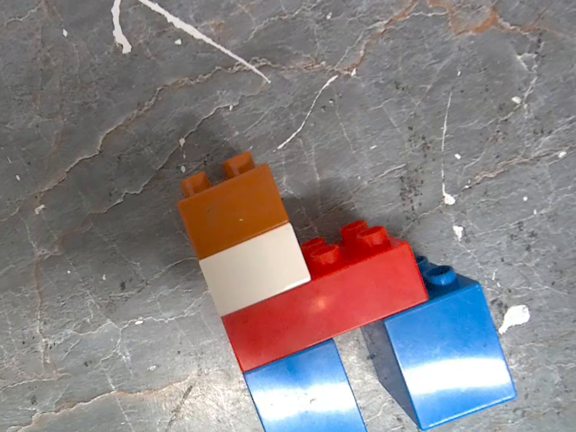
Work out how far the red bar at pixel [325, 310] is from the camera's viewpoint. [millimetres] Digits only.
146

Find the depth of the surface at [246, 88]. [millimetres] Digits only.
165

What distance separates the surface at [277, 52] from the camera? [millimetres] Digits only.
166

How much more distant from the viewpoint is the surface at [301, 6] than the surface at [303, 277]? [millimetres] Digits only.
23

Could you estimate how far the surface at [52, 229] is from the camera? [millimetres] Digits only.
153

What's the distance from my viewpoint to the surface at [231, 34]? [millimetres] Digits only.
162

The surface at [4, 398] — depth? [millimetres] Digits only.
154

